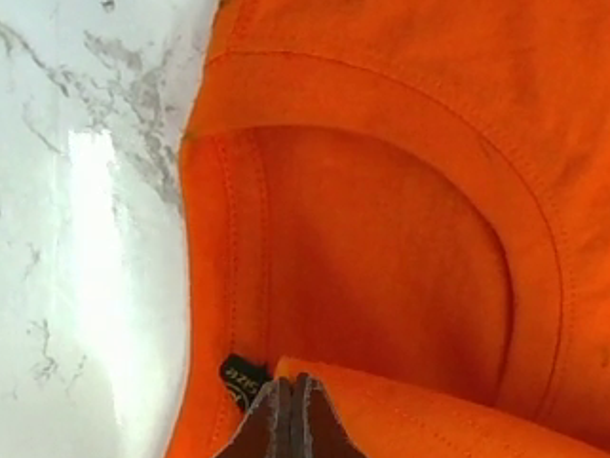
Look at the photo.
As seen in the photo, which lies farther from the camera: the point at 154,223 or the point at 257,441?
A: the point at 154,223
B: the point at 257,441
A
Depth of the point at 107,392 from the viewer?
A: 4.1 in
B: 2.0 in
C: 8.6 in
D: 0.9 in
C
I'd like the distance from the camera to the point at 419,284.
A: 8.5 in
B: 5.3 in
A
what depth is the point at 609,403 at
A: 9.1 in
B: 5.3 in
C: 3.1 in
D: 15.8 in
A
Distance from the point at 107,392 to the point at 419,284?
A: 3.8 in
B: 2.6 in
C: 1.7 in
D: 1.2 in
A
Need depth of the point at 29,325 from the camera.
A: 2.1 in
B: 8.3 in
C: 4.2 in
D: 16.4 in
B
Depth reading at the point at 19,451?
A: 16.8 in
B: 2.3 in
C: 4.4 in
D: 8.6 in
D
